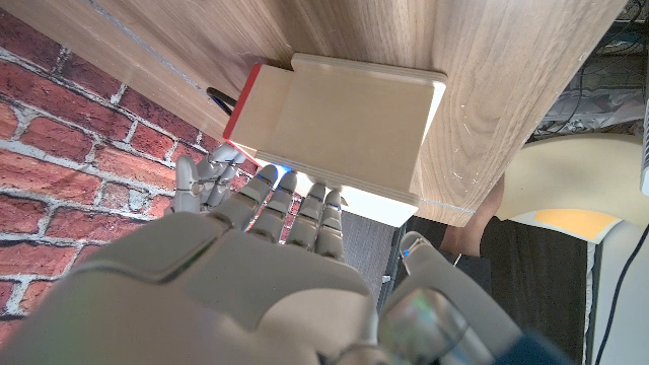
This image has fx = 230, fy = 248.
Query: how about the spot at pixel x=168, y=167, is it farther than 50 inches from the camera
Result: no
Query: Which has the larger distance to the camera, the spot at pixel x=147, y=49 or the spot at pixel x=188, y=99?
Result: the spot at pixel x=188, y=99
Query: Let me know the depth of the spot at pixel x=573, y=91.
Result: 39.4 inches
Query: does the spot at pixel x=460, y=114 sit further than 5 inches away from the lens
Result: yes
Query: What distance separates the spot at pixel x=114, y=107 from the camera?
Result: 19.8 inches
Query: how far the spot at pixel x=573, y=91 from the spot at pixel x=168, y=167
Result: 63.5 inches
